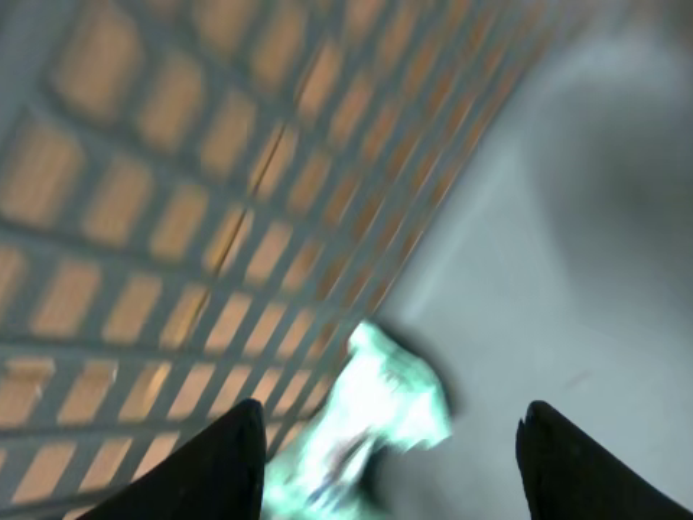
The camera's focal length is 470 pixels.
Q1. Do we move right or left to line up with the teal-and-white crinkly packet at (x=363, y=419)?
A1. Left.

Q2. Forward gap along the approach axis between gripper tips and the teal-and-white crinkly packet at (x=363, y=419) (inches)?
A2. 5.3in.

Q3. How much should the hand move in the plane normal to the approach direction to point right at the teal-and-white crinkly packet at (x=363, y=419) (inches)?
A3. Left by 0.6in / down by 5.1in.

